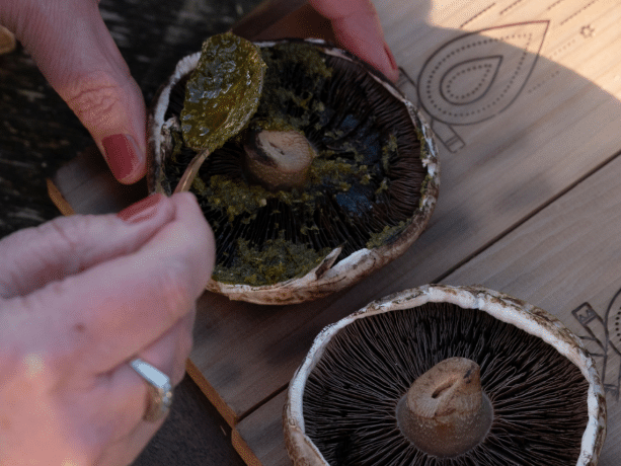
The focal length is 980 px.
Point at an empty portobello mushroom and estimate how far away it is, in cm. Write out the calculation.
Location: (444, 418)
Opposite edges: (284, 428), (604, 409)
Apparent span = sqrt((604 - 284)^2 + (428 - 409)^2) = 321 px
True span: about 10.5 cm
Depth = focal length * true span / apparent span = 980 * 10.5 / 321 = 32.1 cm
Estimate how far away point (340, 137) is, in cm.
36.5
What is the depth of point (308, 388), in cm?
32.7
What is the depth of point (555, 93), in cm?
39.0
